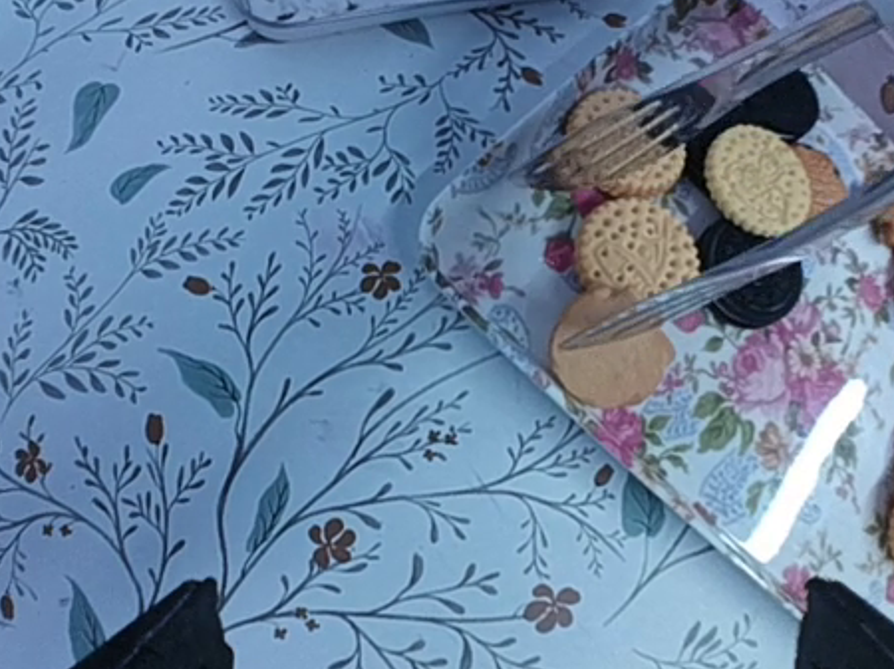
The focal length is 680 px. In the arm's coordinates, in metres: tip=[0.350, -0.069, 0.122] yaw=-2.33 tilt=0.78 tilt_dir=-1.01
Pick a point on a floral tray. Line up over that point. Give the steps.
Floral tray: pixel (763, 437)
Spot straight below the gripper: (423, 557)
Gap right in the image ≈ 0.128 m
Gap up in the image ≈ 0.039 m
Image right, in the arm's axes = (cos(yaw), sin(yaw)) = (cos(-2.33), sin(-2.33)) = (-0.688, -0.725)
Image up, in the arm's axes = (-sin(yaw), cos(yaw)) = (0.725, -0.688)
Move = gap right × image right + gap up × image up = 0.128 × (-0.688, -0.725) + 0.039 × (0.725, -0.688) = (-0.060, -0.120) m
New position = tip + move = (0.350, -0.069) + (-0.060, -0.120) = (0.290, -0.189) m
Length of the move = √((-0.060)² + (-0.120)²) = 0.134 m
Lined up to begin with (within 0.02 m)? 0.134 ≥ 0.02, so no
